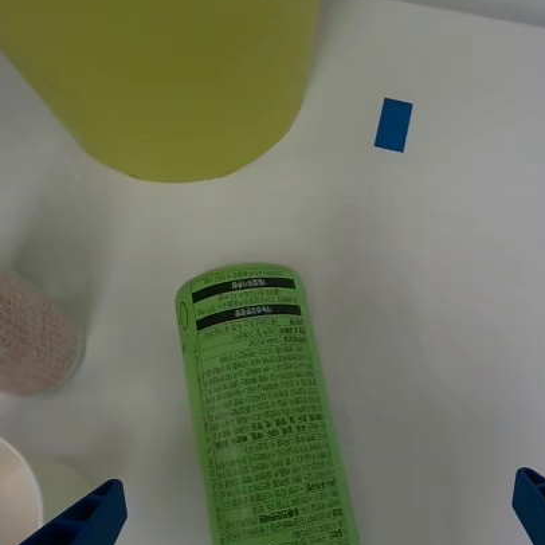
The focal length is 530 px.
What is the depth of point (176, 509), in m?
0.265
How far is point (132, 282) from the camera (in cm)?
29.5
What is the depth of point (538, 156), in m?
0.333
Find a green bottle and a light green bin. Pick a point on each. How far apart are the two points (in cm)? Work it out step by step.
Green bottle: pixel (270, 455), depth ≈ 21.1 cm
Light green bin: pixel (161, 32), depth ≈ 20.1 cm
Difference in the image plane ≈ 17.0 cm
Depth difference = 21.1 - 20.1 = 1.0 cm
Distance = √(difference in the image plane² + depth difference²) = √(17.0² + 1.0²) = 17.0 cm
